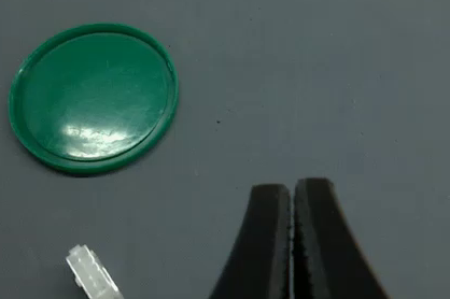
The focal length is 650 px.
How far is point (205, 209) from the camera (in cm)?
31.2
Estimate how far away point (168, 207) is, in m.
0.313
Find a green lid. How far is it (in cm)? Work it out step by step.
Location: (94, 97)
Edge pixels: (9, 99), (178, 99)
Span in pixels = 178 - 9 = 169 px
Real span ~ 8.6 cm
Depth = focal length * real span / span in pixels = 650 * 8.6 / 169 = 33.1 cm
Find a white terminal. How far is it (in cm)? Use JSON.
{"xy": [94, 276], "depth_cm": 27.9}
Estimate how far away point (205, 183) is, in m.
0.319
